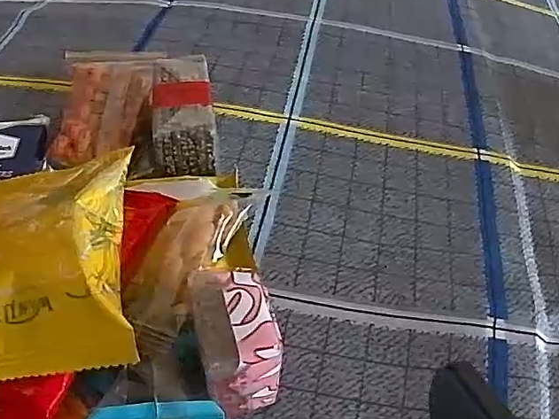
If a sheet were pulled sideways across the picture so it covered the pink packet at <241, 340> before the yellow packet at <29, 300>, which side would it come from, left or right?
Right.
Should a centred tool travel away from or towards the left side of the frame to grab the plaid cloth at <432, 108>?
Away from.
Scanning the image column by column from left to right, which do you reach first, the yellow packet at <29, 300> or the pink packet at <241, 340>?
The yellow packet.
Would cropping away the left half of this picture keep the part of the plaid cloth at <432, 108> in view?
Yes.
